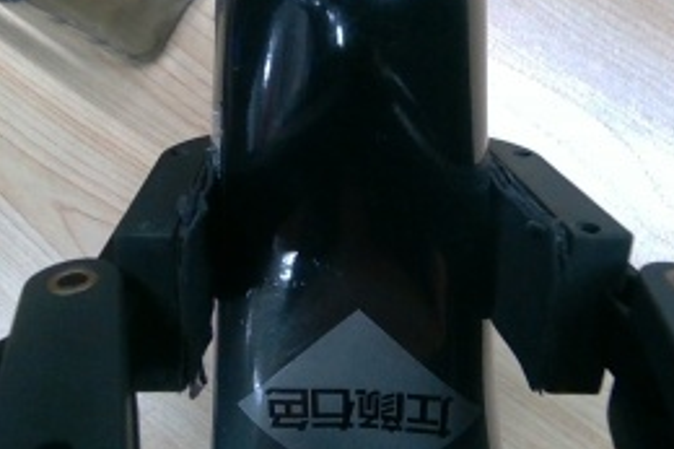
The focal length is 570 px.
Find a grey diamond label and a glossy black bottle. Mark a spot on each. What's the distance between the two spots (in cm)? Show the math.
Grey diamond label: at (353, 400), depth ≈ 7.6 cm
Glossy black bottle: at (348, 263), depth ≈ 7.6 cm
Gap across the image ≈ 1.9 cm
Depth gap = 7.6 - 7.6 = 0.0 cm
Total distance = sqrt(gap across the image^2 + depth gap^2) = sqrt(1.9^2 + 0.0^2) = 1.9 cm
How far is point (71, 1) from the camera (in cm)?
15.6
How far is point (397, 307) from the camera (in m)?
0.076
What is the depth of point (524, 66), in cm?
19.1
